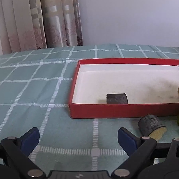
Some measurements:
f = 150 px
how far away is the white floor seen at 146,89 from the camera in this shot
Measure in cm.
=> 31.9
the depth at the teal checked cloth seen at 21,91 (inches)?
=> 13.3
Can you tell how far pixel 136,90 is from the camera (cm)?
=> 31.9
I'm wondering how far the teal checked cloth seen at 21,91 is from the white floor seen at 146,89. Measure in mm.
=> 297
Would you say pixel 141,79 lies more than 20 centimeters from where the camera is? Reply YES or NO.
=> YES.
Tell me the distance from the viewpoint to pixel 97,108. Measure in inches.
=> 9.4
